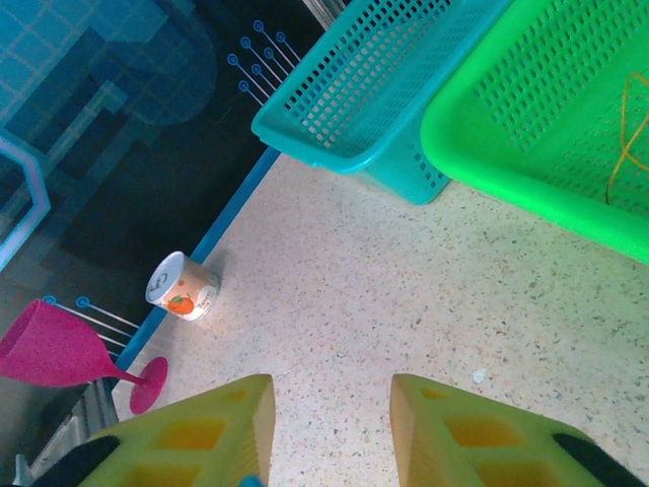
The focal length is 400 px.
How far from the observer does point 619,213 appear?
15.8cm

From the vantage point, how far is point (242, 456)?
67mm

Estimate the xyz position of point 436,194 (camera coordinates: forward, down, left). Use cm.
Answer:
(35.7, -4.8, -9.9)

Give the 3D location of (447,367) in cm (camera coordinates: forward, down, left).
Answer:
(27.2, 8.2, -8.4)

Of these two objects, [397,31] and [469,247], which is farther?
[397,31]

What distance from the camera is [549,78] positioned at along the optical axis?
0.29m

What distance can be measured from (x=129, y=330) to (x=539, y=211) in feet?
2.12

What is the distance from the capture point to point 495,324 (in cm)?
26.6

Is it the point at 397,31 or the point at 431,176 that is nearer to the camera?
the point at 431,176

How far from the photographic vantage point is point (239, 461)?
6.5 cm

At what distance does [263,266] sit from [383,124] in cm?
22.7

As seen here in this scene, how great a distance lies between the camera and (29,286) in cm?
55.6

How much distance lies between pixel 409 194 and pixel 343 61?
0.24m

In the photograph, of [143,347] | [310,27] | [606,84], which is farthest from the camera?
[310,27]

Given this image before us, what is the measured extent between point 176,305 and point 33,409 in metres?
0.33

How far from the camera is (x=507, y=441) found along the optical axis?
0.219 feet

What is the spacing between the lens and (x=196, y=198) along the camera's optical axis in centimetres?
65.9

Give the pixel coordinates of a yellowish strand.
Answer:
[626, 149]
